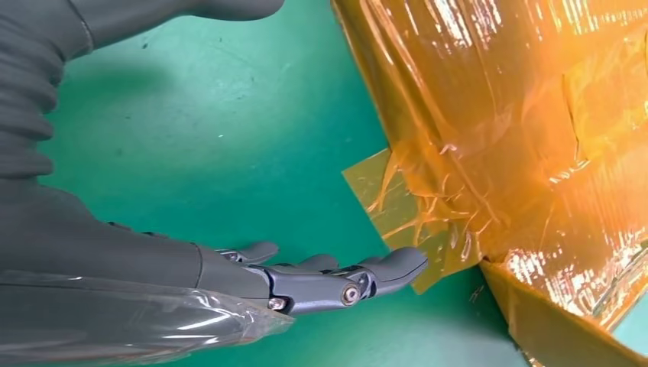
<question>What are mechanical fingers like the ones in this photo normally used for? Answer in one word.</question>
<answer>Grasping</answer>
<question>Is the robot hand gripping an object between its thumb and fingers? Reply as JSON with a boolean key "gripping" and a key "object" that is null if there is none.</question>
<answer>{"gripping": false, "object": null}</answer>
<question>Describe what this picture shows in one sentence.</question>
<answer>A dark grey robotic hand reaches over a green surface toward an object wrapped in shiny, translucent orange film.</answer>
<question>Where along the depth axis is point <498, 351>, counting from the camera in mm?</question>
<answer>Roughly 355 mm.</answer>
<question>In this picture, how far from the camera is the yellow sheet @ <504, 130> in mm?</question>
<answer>Roughly 321 mm.</answer>
